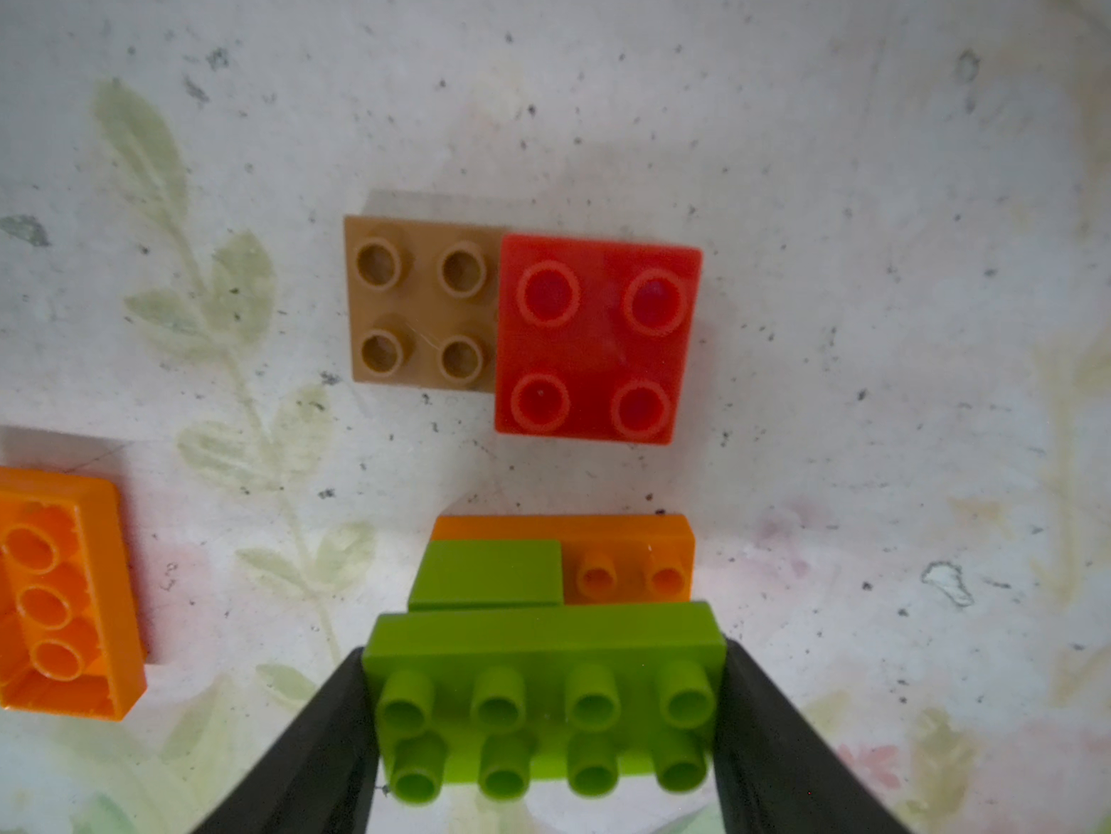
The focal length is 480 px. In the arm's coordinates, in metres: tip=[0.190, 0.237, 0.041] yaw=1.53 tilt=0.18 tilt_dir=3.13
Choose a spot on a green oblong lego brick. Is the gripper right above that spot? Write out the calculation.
Green oblong lego brick: pixel (543, 691)
Where the gripper would land: (542, 670)
Error right in the image ≈ 0.001 m
Error up in the image ≈ 0.005 m (measured in the arm's xy plane; from this camera angle, the point appears below the landing spot)
Image right, in the arm's axes = (cos(yaw), sin(yaw)) = (cos(1.53), sin(1.53)) = (0.041, 0.999)
Image up, in the arm's axes = (-sin(yaw), cos(yaw)) = (-0.999, 0.041)
Move = error right * image right + error up * image up = 0.001 * (0.041, 0.999) + 0.005 * (-0.999, 0.041) = (-0.005, 0.001) m
New position = tip + move = (0.190, 0.237) + (-0.005, 0.001) = (0.185, 0.238) m
Length of the move = sqrt((-0.005)^2 + 0.001^2) = 0.005 m
Lined up (within 0.02 m)? 0.005 < 0.02, so yes
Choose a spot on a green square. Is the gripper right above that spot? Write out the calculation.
Green square: pixel (486, 571)
Where the gripper would land: (542, 670)
Error right in the image ≈ -0.012 m
Error up in the image ≈ 0.014 m
Image right, in the arm's axes = (cos(yaw), sin(yaw)) = (cos(1.53), sin(1.53)) = (0.041, 0.999)
Image up, in the arm's axes = (-sin(yaw), cos(yaw)) = (-0.999, 0.041)
Move = error right * image right + error up * image up = -0.012 * (0.041, 0.999) + 0.014 * (-0.999, 0.041) = (-0.014, -0.011) m
New position = tip + move = (0.190, 0.237) + (-0.014, -0.011) = (0.176, 0.226) m
Length of the move = sqrt((-0.014)^2 + (-0.011)^2) = 0.018 m
Lined up (within 0.02 m)? 0.018 < 0.02, so yes
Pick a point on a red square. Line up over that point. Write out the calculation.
Red square: pixel (597, 339)
Where the gripper would land: (542, 670)
Error right in the image ≈ 0.008 m
Error up in the image ≈ 0.062 m
Image right, in the arm's axes = (cos(yaw), sin(yaw)) = (cos(1.53), sin(1.53)) = (0.041, 0.999)
Image up, in the arm's axes = (-sin(yaw), cos(yaw)) = (-0.999, 0.041)
Move = error right * image right + error up * image up = 0.008 * (0.041, 0.999) + 0.062 * (-0.999, 0.041) = (-0.062, 0.011) m
New position = tip + move = (0.190, 0.237) + (-0.062, 0.011) = (0.128, 0.248) m
Length of the move = sqrt((-0.062)^2 + 0.011^2) = 0.063 m
Lined up already (within 0.02 m)? 0.063 >= 0.02, so no
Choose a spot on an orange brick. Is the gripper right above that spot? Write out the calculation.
Orange brick: pixel (631, 549)
Where the gripper would land: (542, 670)
Error right in the image ≈ 0.022 m
Error up in the image ≈ 0.012 m
Image right, in the arm's axes = (cos(yaw), sin(yaw)) = (cos(1.53), sin(1.53)) = (0.041, 0.999)
Image up, in the arm's axes = (-sin(yaw), cos(yaw)) = (-0.999, 0.041)
Move = error right * image right + error up * image up = 0.022 * (0.041, 0.999) + 0.012 * (-0.999, 0.041) = (-0.011, 0.022) m
New position = tip + move = (0.190, 0.237) + (-0.011, 0.022) = (0.179, 0.259) m
Length of the move = sqrt((-0.011)^2 + 0.022^2) = 0.025 m
Lined up (within 0.02 m)? 0.025 >= 0.02, so no
